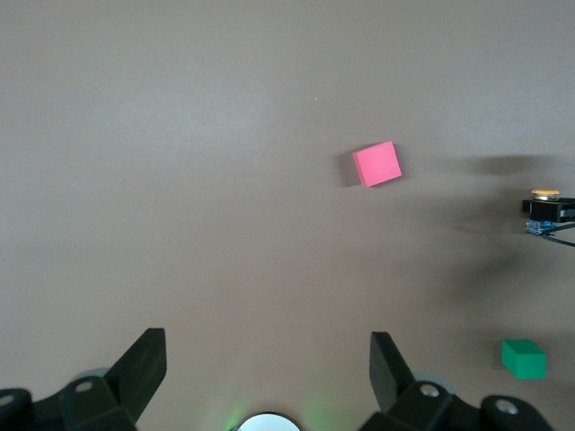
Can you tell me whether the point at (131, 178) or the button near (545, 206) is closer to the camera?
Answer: The button near (545, 206).
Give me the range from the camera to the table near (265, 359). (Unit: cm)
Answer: 70.9 cm.
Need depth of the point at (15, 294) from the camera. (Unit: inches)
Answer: 28.5 in.
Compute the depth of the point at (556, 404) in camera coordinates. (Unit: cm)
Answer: 68.1 cm.
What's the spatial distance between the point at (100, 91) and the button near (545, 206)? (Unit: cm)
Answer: 80.3 cm.
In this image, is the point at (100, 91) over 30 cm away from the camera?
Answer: Yes.
